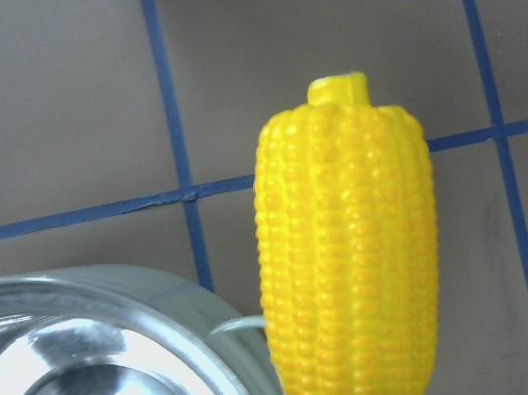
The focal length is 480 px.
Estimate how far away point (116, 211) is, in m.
0.356
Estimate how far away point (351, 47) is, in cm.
36.6
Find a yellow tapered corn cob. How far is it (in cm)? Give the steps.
Position in the image: (347, 205)
Opposite edges: (261, 291), (436, 282)
Span in pixels = √((436 - 261)² + (291 - 282)²) = 175 px
True span ≈ 4.7 cm
Depth = focal length × true span / span in pixels = 480 × 4.7 / 175 = 12.9 cm
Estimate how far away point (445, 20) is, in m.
0.370
